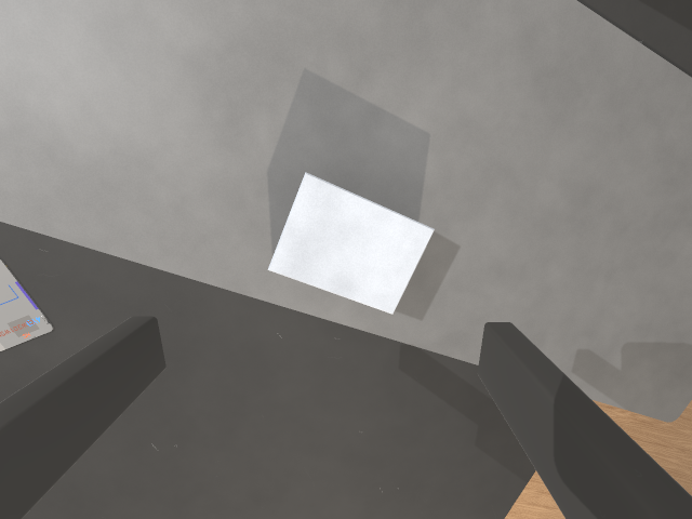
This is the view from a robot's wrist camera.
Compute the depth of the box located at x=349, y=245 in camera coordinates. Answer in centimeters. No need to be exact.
Around 18 centimeters.
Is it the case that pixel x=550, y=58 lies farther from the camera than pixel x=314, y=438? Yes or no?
No
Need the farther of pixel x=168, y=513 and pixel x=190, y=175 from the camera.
It would be pixel x=168, y=513.
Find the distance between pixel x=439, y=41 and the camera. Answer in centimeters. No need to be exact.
Its depth is about 18 centimeters.
